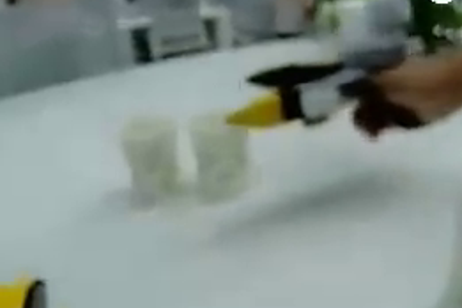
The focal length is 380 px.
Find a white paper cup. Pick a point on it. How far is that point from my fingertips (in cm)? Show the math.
Where the fingertips would meet: at (241, 267), depth ≈ 12.4 cm
White paper cup: at (147, 137), depth ≈ 38.8 cm
Forward = object depth - fingertip depth = 38.8 - 12.4 = 26.4 cm
Right of the fingertips ≈ -10.4 cm
Down from the fingertips ≈ -3.5 cm
Total distance = sqrt(forward^2 + right^2 + down^2) = sqrt(26.4^2 + (-10.4)^2 + (-3.5)^2) = 28.6 cm
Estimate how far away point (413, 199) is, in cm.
38.1
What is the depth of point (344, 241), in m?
0.33
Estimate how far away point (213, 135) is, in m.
0.38
